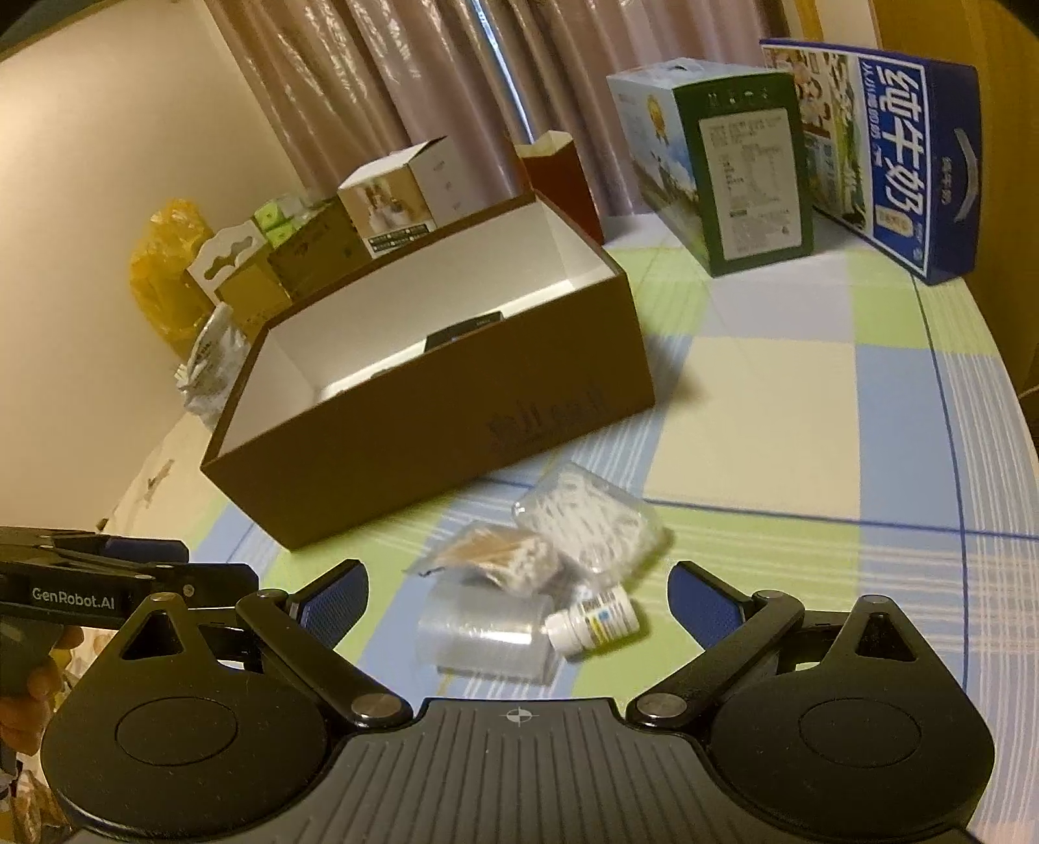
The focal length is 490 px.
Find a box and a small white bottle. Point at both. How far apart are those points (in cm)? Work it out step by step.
Box: pixel (348, 420), depth ≈ 32.0 cm
Small white bottle: pixel (600, 619), depth ≈ 24.5 cm
Gap in the image plane ≈ 19.5 cm
Depth gap = 32.0 − 24.5 = 7.5 cm
Straight-line distance = √(gap in the image plane² + depth gap²) = √(19.5² + 7.5²) = 20.9 cm
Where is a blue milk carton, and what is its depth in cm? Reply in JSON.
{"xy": [875, 156], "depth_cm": 32.1}
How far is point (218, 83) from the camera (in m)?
1.260
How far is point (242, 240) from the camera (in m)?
1.366
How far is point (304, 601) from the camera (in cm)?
9.5
